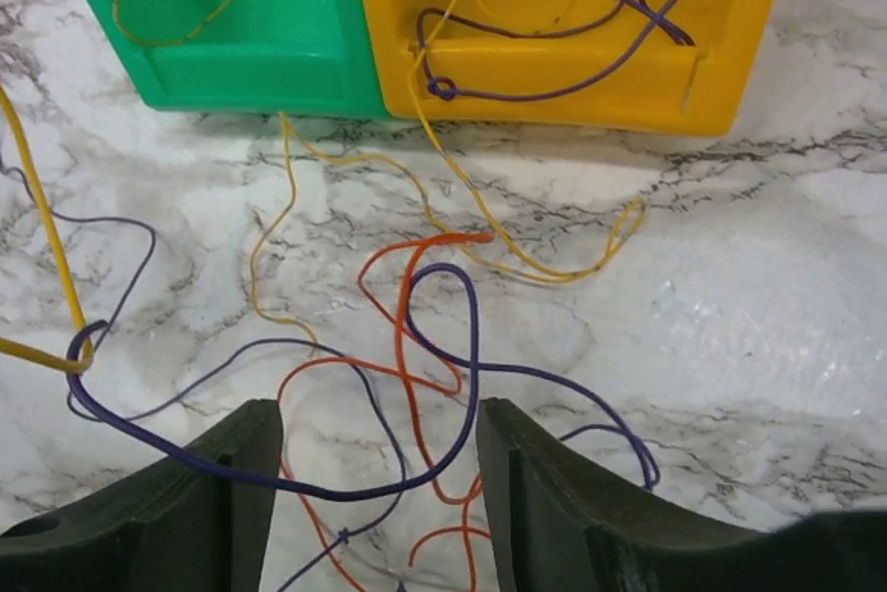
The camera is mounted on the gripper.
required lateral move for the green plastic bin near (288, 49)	left
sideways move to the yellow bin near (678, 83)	3.6 inches right
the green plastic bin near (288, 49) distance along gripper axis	5.9 inches
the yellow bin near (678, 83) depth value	7.2 inches
